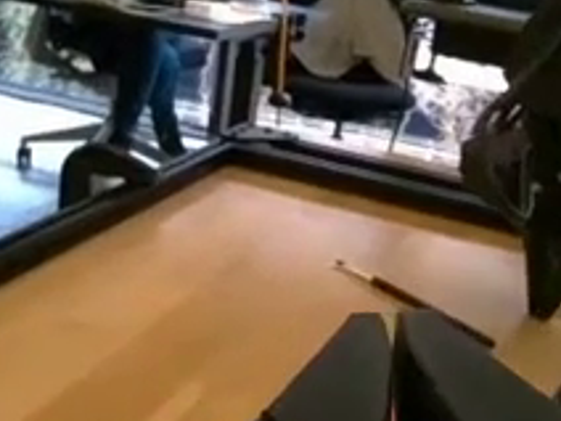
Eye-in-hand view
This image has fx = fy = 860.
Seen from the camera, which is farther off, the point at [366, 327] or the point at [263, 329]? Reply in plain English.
Probably the point at [263, 329].
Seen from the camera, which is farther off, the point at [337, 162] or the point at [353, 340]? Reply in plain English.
Probably the point at [337, 162].
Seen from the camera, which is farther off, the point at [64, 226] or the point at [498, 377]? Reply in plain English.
Probably the point at [64, 226].
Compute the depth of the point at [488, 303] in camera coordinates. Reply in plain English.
The point at [488, 303] sits about 0.612 metres away.
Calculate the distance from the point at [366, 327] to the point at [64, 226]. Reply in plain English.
Roughly 0.540 metres.
